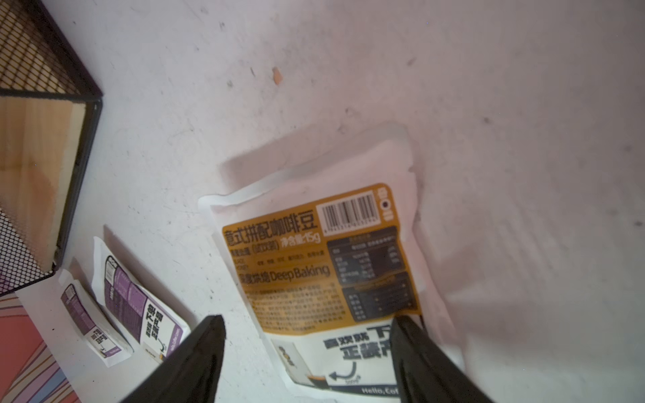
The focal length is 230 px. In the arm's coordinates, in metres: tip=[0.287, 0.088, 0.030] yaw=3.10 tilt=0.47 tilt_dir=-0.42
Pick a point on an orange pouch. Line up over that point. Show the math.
Orange pouch: at (313, 265)
Spot straight below the gripper: (324, 311)
Offset right in the picture ≈ -0.006 m
Offset up in the picture ≈ 0.021 m
Picture right, in the arm's axes = (cos(yaw), sin(yaw)) = (cos(3.10), sin(3.10)) = (-0.999, 0.042)
Picture up, in the arm's axes = (-sin(yaw), cos(yaw)) = (-0.042, -0.999)
Move = offset right · picture right + offset up · picture up = -0.006 · (-0.999, 0.042) + 0.021 · (-0.042, -0.999) = (0.005, -0.021) m
Goal = tip + move = (0.287, 0.088) + (0.005, -0.021) = (0.292, 0.067) m
Distance to move = √(0.005² + (-0.021)²) = 0.022 m
Lined up before moving (within 0.02 m)? 0.022 ≥ 0.02, so no
